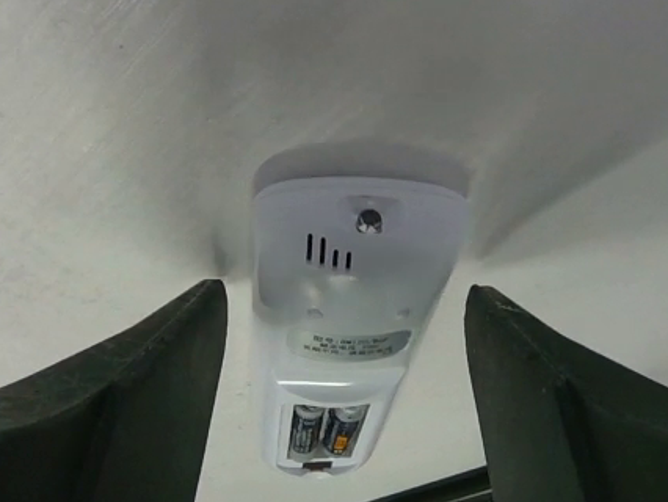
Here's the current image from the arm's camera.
The picture puts the spot at pixel (632, 171) at a depth of 12.9 centimetres.
Comparing the spot at pixel (403, 265) with the spot at pixel (649, 68), the nearer to the camera is the spot at pixel (649, 68).
The camera depth at the spot at pixel (130, 159) is 11.9 centimetres.
The picture puts the spot at pixel (582, 19) at a depth of 9.8 centimetres.
In camera coordinates, the spot at pixel (541, 301) has a depth of 17.3 centimetres.
